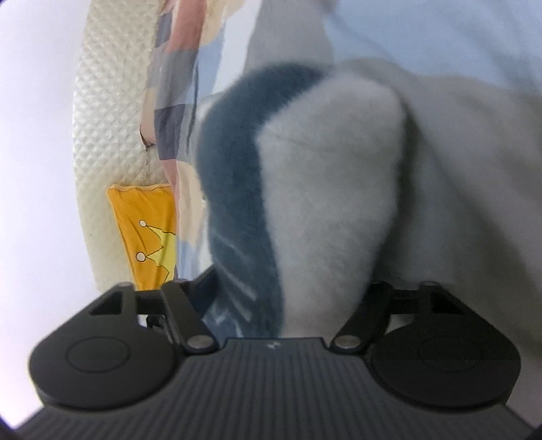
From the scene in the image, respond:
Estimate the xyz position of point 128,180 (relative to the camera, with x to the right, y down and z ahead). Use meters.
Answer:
(-0.681, -0.137, 0.986)

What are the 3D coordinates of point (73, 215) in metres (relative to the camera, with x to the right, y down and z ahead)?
(-1.072, 0.024, 0.983)

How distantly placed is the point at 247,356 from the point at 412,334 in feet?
0.142

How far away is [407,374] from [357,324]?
24 millimetres

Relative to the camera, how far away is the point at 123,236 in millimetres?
962

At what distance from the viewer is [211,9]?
50.8cm

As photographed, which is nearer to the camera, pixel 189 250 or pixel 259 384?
pixel 259 384

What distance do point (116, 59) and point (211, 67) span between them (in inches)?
28.36

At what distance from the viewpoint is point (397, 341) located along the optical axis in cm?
5.3

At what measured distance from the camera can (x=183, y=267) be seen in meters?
0.772

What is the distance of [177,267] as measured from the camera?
2.764ft

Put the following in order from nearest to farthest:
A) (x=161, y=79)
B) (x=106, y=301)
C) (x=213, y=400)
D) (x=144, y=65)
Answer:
(x=213, y=400) < (x=106, y=301) < (x=161, y=79) < (x=144, y=65)

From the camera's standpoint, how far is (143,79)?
85.5 centimetres

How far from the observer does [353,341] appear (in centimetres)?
5.7

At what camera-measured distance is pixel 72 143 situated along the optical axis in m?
0.864

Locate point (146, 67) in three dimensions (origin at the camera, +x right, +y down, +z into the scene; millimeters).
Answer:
(-567, -612, 838)

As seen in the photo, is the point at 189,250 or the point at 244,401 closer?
the point at 244,401

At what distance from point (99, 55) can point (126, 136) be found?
1.400 ft

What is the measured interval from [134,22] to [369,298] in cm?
126.2

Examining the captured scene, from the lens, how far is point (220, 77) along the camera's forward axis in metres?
0.398

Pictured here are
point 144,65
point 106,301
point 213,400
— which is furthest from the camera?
point 144,65

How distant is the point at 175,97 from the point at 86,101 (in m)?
0.567

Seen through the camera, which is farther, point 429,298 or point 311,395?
point 429,298
